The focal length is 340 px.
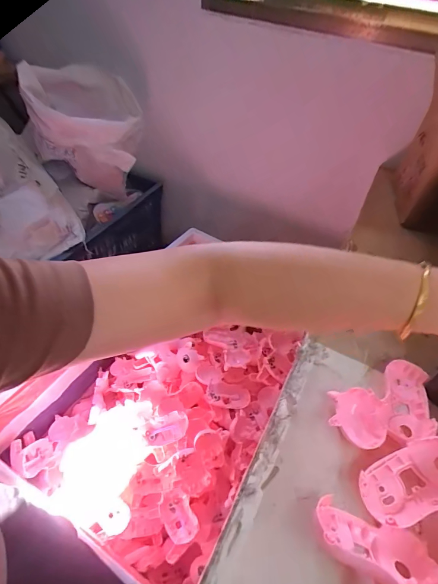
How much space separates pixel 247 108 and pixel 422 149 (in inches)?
21.45

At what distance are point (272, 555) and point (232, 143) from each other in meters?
1.19

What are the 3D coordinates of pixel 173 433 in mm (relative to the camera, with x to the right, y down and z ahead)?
(-105, 327, 780)

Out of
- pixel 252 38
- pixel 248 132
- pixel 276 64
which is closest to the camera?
pixel 252 38

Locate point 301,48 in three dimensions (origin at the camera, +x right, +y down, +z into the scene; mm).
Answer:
(200, -590, 820)

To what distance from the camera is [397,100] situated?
3.451ft

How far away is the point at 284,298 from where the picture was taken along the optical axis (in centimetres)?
27.3

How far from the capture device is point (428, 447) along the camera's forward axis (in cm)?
37.3

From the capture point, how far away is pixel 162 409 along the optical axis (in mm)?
841

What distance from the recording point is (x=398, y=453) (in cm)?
37.9

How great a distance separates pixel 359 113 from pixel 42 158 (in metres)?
1.01

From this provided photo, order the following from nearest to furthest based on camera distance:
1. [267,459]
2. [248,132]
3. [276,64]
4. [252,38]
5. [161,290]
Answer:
[161,290], [267,459], [252,38], [276,64], [248,132]

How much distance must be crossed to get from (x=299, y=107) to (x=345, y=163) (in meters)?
0.34

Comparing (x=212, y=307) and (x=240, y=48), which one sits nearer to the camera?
(x=212, y=307)

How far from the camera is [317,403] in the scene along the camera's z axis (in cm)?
44.7

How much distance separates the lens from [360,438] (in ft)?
1.34

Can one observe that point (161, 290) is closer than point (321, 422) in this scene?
Yes

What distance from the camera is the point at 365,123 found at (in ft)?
3.77

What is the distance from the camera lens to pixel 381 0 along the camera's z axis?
2.418 ft

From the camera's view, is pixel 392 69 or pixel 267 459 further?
pixel 392 69

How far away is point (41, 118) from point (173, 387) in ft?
2.59

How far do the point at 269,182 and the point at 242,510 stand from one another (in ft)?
4.25

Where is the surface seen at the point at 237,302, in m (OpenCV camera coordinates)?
(0.015, 0.009, 0.273)
